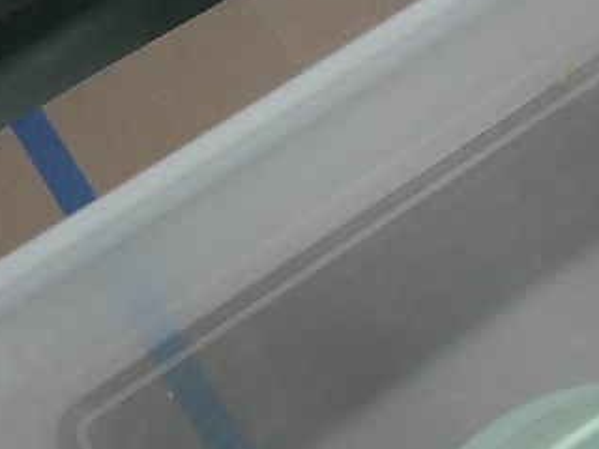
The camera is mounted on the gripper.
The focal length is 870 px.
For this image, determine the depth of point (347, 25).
25.7 centimetres.
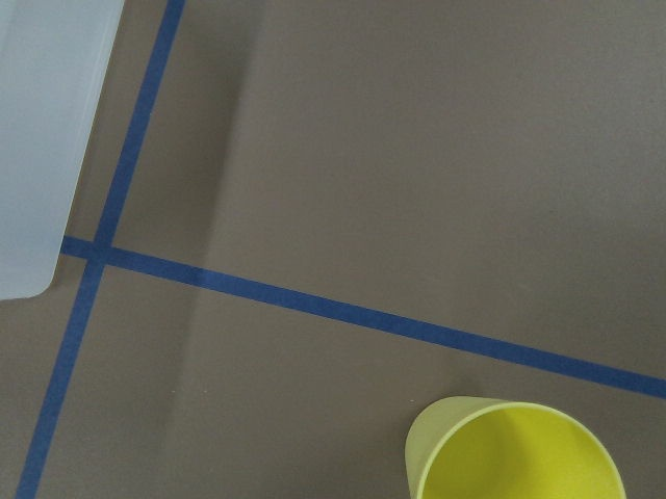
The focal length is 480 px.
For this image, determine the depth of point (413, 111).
27.4 centimetres.
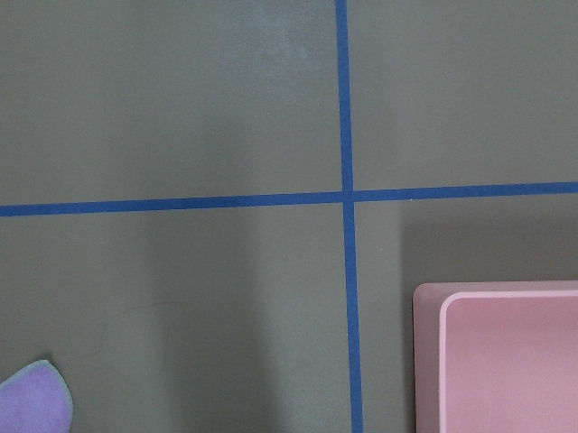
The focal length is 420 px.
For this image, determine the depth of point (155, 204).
38.5 centimetres.
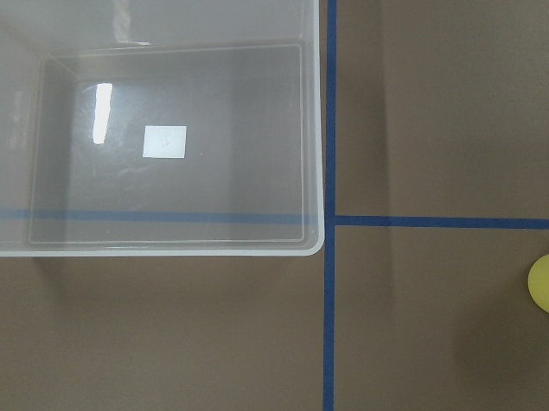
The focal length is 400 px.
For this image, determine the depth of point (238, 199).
40.9 centimetres.
